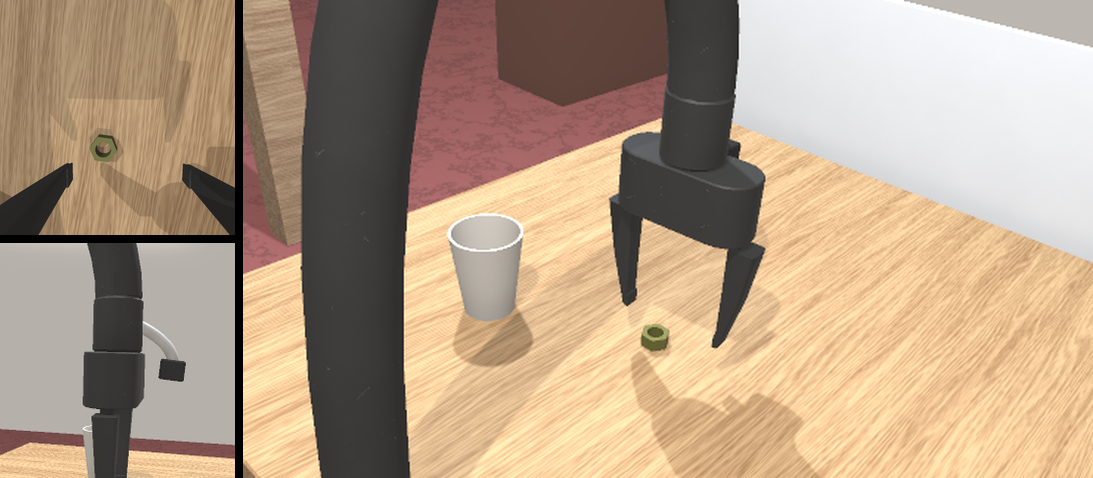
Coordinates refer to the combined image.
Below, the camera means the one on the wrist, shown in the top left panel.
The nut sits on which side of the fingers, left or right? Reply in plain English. Confirmed: left.
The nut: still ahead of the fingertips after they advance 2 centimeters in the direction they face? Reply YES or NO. YES
